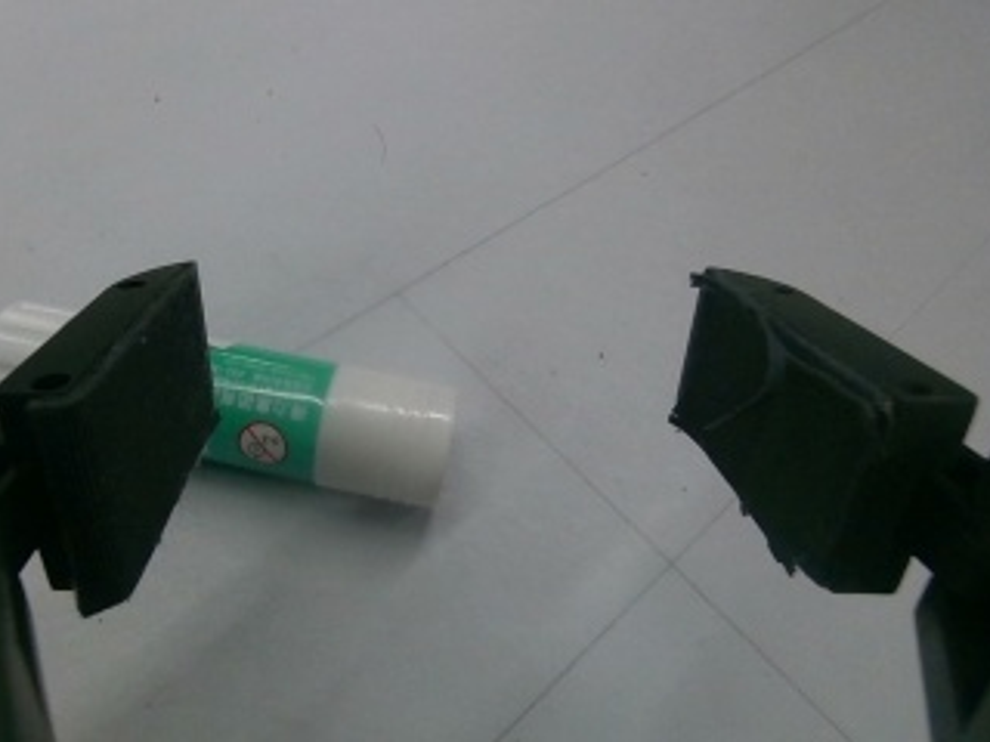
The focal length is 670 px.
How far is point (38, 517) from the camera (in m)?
0.077
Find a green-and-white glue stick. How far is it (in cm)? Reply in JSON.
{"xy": [335, 425], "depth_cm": 13.4}
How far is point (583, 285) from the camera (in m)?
0.185
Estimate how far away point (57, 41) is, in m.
0.229
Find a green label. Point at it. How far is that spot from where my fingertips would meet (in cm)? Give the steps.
Where the fingertips would meet: pixel (432, 342), depth ≈ 10.8 cm
Green label: pixel (273, 384), depth ≈ 13.5 cm
Ahead = object depth - fingertip depth = 13.5 - 10.8 = 2.7 cm
Right of the fingertips ≈ -3.1 cm
Down from the fingertips ≈ 0.7 cm
Straight-line distance = √(ahead² + right² + down²) = √(2.7² + (-3.1)² + 0.7²) = 4.2 cm
